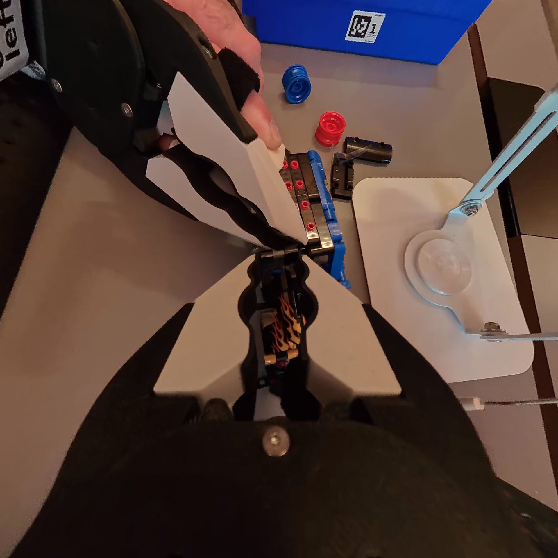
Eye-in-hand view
<question>What's the distance to the half-built lego model at pixel [317, 211] from the camera position (inches)? Reply in plain English.</question>
<answer>The half-built lego model at pixel [317, 211] lies at roughly 6.3 in from the camera.</answer>
<question>If I'm looking through this camera, how far away is the grey worktop at pixel [90, 271] (inches)? Reply in plain English.</question>
<answer>Along the camera's viewing axis, the grey worktop at pixel [90, 271] is 8.5 in out.</answer>
<question>Depth reading at the blue bin at pixel [347, 27] (inches)? Reply in plain English.</question>
<answer>The distance between the lens and the blue bin at pixel [347, 27] is 11.7 in.</answer>
<question>please estimate depth for the blue wheel hub at pixel [296, 84]
(Unit: inches) Reply in plain English.</question>
<answer>From where the picture was taken, the blue wheel hub at pixel [296, 84] is about 11.1 in away.</answer>
<question>How do pixel [107, 128] and pixel [23, 237] compare, which is closer to the camera? Reply in plain English.</question>
<answer>Between pixel [107, 128] and pixel [23, 237], the lens is nearest to pixel [107, 128].</answer>
<question>I need to know if the red wheel hub at pixel [330, 128] is closer than 7 in to the camera.</question>
<answer>no</answer>
<question>Pixel [415, 108] — depth (inches)? Reply in plain English.</question>
<answer>In this image, the depth of pixel [415, 108] is roughly 12.5 in.</answer>
<question>Let me know the depth of pixel [48, 126]. (Unit: inches) Reply in plain English.</question>
<answer>The camera is separated from pixel [48, 126] by 9.1 in.</answer>
